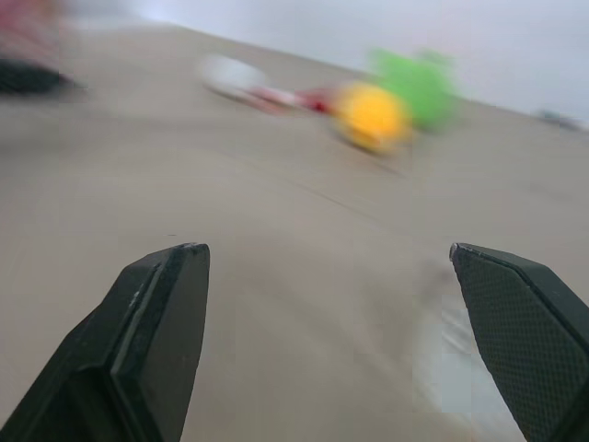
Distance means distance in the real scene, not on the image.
> Please compute the straight-line distance between the spot at (x=574, y=346) and the spot at (x=564, y=298). Tell me briefly.
About 0.011 metres, straight-line.
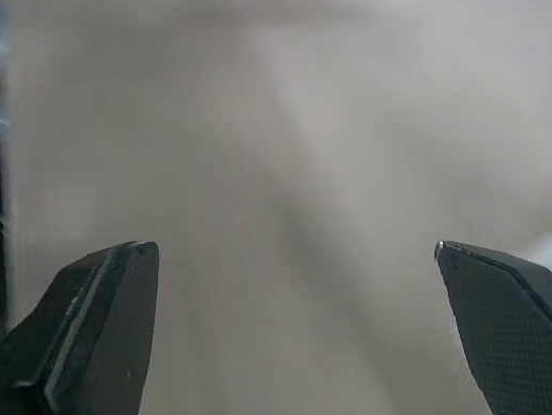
> Please compute the straight-line distance between the spot at (x=136, y=305) and the spot at (x=504, y=272). Tell me briefly.
About 0.068 metres, straight-line.
